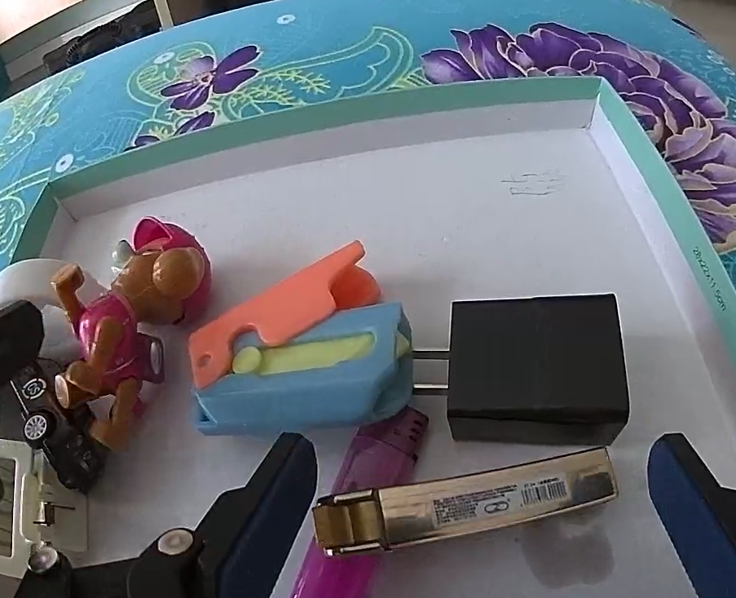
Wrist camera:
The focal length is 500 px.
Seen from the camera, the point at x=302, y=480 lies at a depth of 10.4 cm.
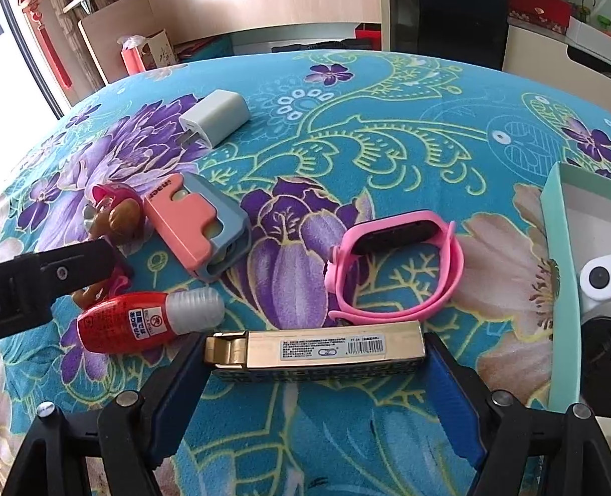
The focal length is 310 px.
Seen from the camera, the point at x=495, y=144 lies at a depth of 17.4 cm.
